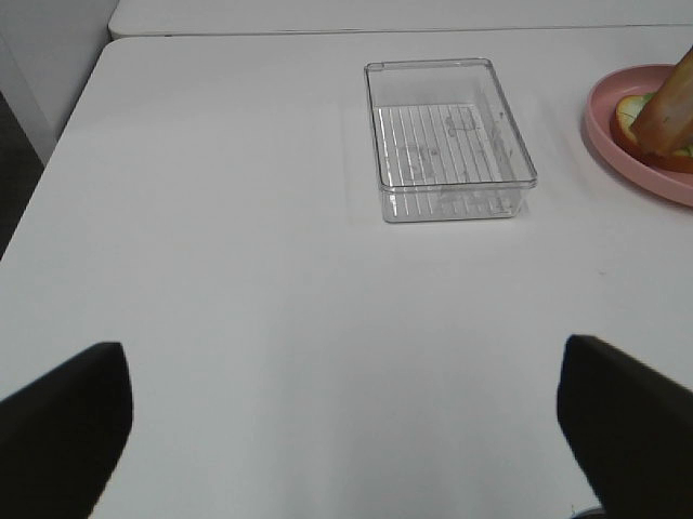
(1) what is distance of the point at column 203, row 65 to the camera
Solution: 65.0 cm
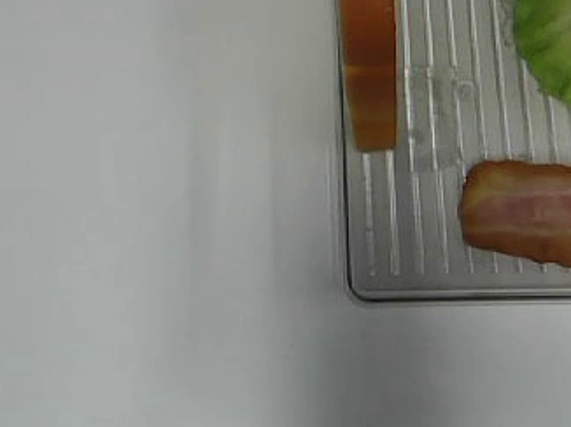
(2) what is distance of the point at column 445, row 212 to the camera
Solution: 40.0 cm
